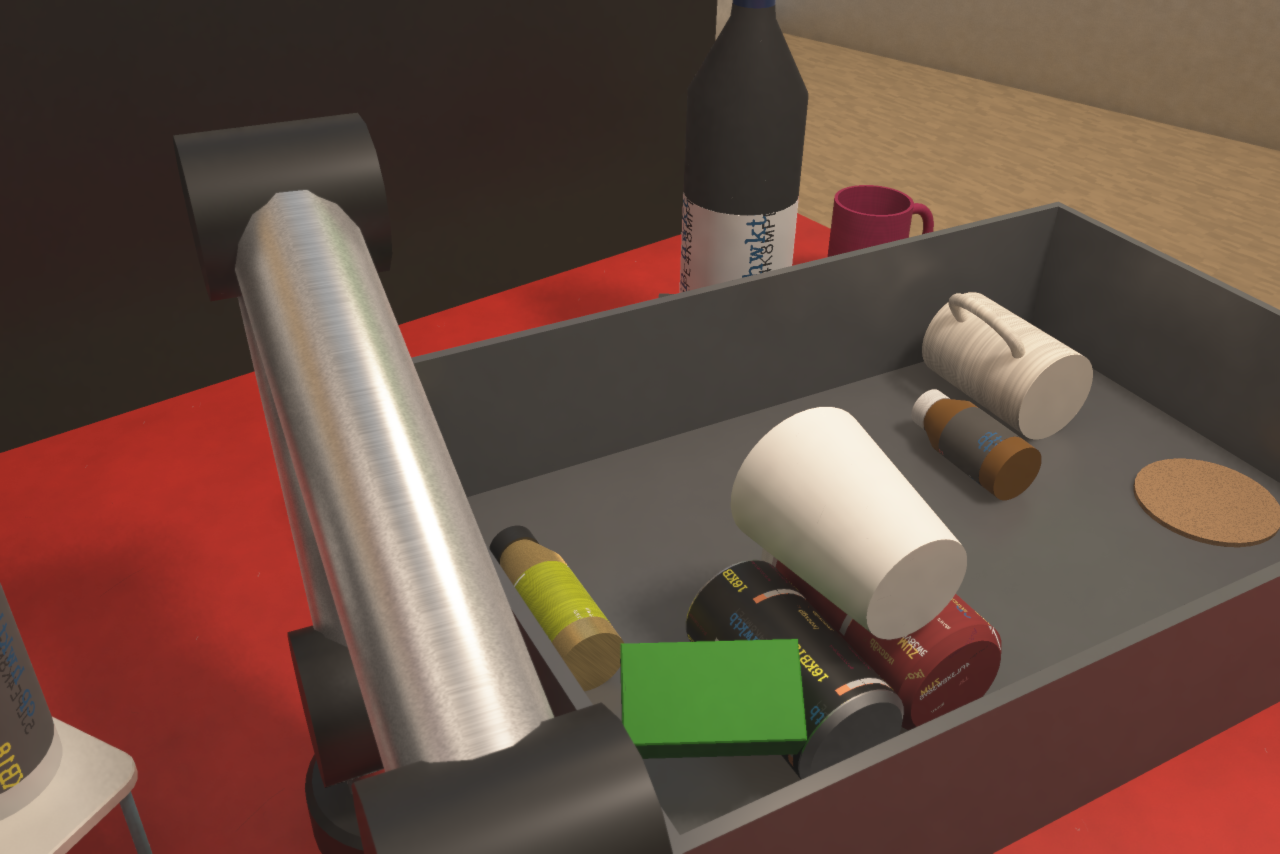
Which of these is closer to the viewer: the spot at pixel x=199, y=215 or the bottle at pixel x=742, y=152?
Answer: The spot at pixel x=199, y=215.
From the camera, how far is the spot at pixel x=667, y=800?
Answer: 610 millimetres.
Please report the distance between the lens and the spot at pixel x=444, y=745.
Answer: 352 millimetres.
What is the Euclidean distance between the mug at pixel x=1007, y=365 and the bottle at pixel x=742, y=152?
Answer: 253 millimetres.
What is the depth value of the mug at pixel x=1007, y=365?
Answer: 870 millimetres.
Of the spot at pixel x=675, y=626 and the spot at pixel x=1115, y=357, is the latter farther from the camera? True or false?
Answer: True.
